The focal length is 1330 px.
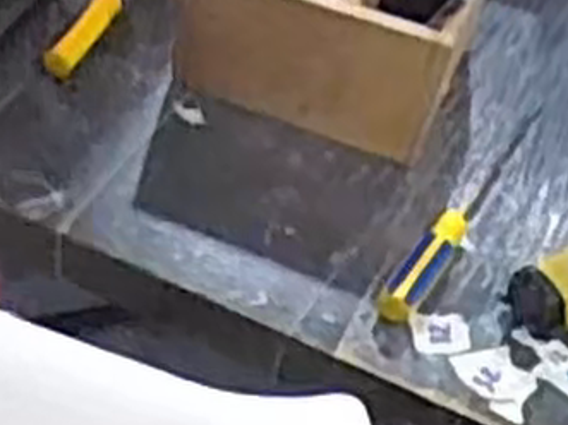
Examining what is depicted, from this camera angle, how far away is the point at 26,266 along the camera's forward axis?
40.04 inches

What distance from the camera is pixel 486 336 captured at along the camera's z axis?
1.00m

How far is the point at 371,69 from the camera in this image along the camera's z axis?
108.4 centimetres

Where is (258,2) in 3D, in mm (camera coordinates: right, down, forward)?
(-21, -163, 1052)

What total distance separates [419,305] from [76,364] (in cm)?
45.0

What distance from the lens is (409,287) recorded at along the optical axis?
100.8 centimetres

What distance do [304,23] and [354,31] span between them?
39 mm

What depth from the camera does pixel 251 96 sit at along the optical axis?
112.6cm

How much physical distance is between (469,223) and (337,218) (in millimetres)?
103

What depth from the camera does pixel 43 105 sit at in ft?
3.66

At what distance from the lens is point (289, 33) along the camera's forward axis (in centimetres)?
106.7

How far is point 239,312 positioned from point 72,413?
427mm

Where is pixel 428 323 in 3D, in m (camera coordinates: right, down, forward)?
(0.106, 0.082, 0.999)

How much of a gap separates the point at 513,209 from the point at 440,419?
20.9 centimetres

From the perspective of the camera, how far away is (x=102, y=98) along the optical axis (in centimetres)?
113.8

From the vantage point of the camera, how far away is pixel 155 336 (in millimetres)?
1001

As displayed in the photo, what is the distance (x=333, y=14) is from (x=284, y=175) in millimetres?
138

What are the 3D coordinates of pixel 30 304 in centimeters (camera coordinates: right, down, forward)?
(-19.6, 7.0, 101.3)
